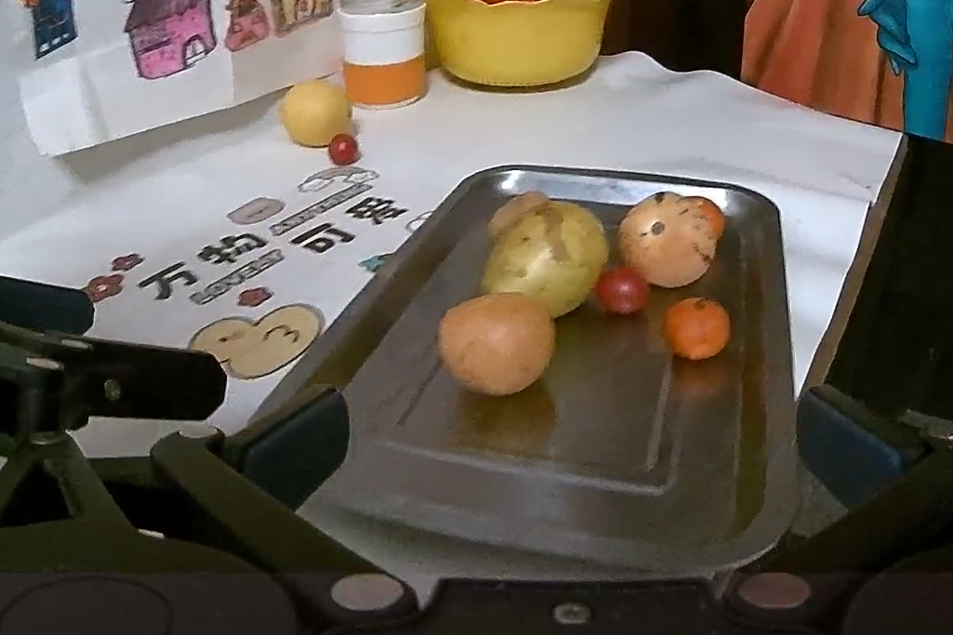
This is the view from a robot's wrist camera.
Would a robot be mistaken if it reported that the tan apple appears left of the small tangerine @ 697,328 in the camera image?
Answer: no
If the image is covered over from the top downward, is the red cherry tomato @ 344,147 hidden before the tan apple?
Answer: yes
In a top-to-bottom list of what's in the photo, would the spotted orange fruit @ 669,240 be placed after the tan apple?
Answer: no
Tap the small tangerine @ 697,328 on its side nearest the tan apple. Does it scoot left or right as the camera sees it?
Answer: right
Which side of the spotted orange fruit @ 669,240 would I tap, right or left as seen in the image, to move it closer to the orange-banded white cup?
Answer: right
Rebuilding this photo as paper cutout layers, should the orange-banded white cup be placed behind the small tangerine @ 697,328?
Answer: yes
